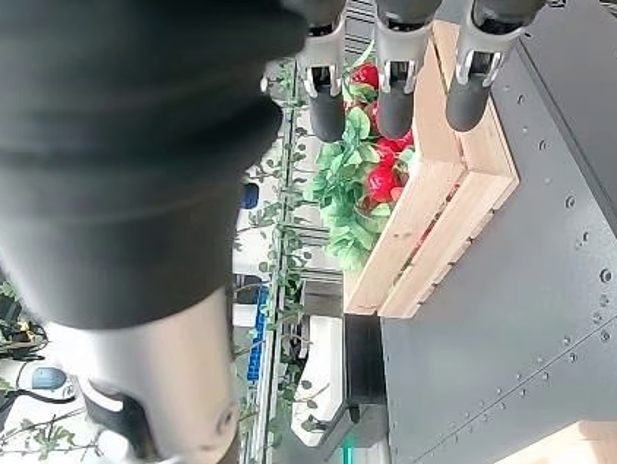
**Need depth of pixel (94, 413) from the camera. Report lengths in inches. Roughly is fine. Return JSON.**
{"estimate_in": 3}

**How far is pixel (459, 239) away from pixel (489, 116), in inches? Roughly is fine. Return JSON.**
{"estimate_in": 7}

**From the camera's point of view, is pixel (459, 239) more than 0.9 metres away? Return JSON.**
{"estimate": false}

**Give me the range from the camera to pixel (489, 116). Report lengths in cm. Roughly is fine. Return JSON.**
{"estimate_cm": 66}

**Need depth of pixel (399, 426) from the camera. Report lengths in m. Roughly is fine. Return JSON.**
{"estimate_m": 0.91}

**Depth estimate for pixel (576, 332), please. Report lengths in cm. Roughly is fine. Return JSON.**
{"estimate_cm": 44}

